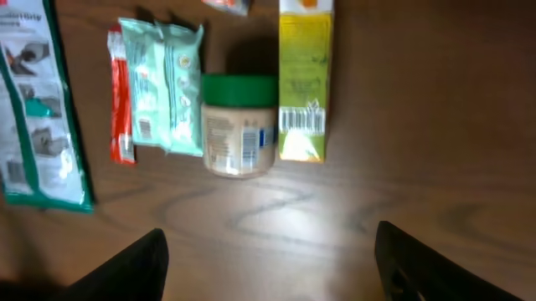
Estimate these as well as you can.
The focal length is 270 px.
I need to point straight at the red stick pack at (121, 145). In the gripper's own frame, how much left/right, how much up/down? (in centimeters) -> Move 16.6 cm left and 5.4 cm down.
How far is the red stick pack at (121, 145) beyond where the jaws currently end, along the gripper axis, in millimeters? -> About 211 mm, forward only.
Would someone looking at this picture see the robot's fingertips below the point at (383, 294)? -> No.
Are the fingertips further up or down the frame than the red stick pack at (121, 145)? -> In the frame, the fingertips appear further down.
